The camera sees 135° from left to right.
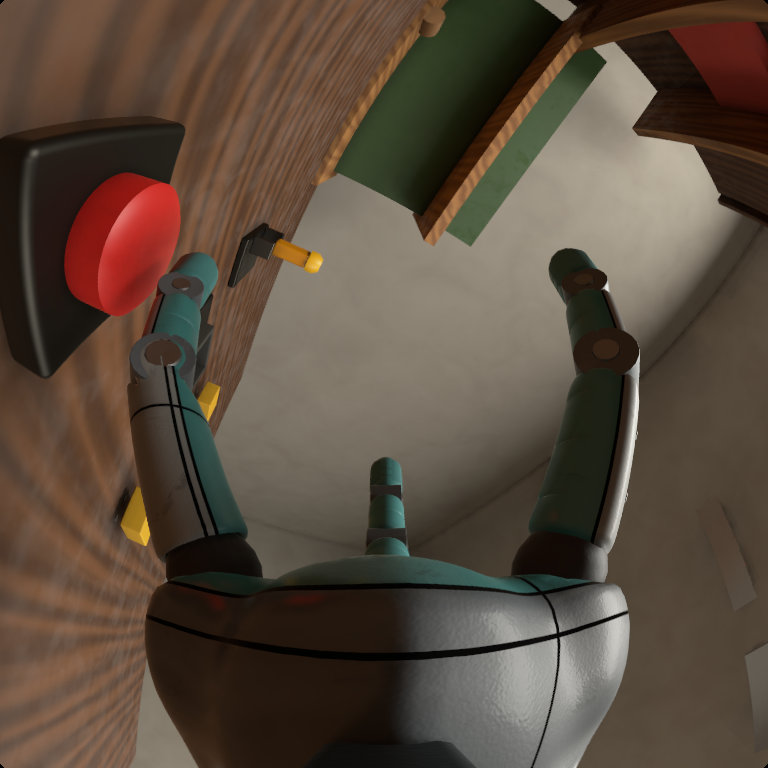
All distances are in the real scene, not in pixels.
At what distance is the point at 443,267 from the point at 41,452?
5.397ft

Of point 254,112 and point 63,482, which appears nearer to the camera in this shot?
point 63,482

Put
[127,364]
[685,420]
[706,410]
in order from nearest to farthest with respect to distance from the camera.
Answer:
[127,364], [706,410], [685,420]

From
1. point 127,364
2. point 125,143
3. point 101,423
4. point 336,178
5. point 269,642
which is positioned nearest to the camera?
point 269,642

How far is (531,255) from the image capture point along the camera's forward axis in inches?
58.23

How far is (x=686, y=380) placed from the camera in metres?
1.61

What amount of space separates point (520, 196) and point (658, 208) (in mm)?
927

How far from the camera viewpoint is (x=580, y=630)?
2.9 cm

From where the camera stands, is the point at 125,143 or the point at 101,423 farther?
the point at 101,423

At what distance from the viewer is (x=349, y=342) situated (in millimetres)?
1843

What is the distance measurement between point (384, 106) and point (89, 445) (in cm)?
97.5

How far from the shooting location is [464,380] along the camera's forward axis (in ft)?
6.66

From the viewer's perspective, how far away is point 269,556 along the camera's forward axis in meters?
3.21

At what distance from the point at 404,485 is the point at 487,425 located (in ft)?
3.24

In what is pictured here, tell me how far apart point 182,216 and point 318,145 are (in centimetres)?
44.4

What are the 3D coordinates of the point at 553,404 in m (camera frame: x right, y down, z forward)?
(1.254, 0.152, 2.184)

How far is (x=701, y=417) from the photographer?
142.4 centimetres

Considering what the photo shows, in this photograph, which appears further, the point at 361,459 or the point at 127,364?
the point at 361,459

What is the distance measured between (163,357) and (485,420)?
236.7 centimetres

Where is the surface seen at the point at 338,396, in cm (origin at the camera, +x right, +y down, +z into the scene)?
(-29.8, 8.2, 211.7)

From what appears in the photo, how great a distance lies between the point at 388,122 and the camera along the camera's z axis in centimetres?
70.0

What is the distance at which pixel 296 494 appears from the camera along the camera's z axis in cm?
296.9

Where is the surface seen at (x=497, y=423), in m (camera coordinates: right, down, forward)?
(0.842, 0.293, 2.303)
